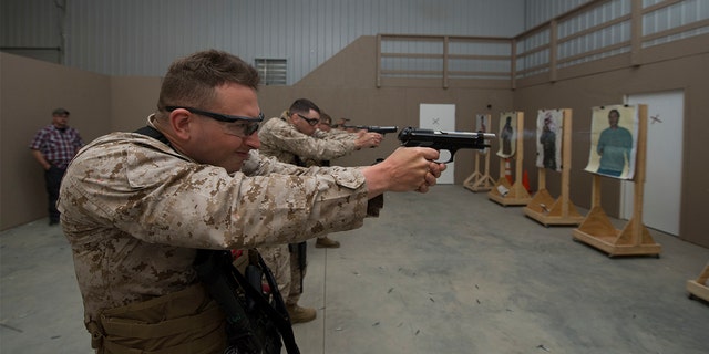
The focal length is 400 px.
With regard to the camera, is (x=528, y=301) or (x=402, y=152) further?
(x=528, y=301)

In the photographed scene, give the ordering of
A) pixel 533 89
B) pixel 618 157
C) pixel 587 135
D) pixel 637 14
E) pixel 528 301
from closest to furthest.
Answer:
pixel 528 301 < pixel 618 157 < pixel 637 14 < pixel 587 135 < pixel 533 89

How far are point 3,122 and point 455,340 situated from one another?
19.3 ft

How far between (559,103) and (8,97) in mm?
8426

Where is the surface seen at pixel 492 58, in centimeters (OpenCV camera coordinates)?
(312, -269, 908)

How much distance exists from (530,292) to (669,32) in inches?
159

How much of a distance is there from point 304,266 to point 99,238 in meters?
1.97

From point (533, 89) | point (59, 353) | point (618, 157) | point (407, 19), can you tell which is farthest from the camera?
point (407, 19)

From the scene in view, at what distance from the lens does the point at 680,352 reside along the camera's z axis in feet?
7.56

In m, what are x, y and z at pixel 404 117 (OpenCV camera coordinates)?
(1.14, -1.35, 9.11)

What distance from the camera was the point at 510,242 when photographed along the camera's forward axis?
458 centimetres

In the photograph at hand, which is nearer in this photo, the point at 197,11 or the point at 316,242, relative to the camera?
the point at 316,242

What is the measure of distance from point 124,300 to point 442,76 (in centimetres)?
899

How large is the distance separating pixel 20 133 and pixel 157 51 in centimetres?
510

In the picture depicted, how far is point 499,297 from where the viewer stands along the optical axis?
3070mm

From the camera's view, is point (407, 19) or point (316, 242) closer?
point (316, 242)

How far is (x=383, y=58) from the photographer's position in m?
9.41

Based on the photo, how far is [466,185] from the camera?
8.79 meters

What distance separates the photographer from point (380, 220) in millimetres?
5758

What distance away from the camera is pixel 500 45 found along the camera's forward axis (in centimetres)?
978

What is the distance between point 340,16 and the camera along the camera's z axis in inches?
392

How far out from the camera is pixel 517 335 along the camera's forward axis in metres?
2.49

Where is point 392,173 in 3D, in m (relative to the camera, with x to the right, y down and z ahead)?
(0.09, -0.01, 0.95)
